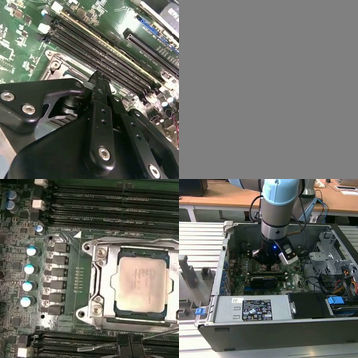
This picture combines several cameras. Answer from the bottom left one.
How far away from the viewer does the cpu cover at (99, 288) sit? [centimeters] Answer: 19.2 cm
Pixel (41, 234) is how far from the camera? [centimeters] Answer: 20.3 cm
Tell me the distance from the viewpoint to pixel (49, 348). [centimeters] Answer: 19.4 cm
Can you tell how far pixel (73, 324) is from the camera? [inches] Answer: 7.8 in
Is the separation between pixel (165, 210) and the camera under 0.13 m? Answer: no
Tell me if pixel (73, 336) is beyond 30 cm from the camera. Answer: no
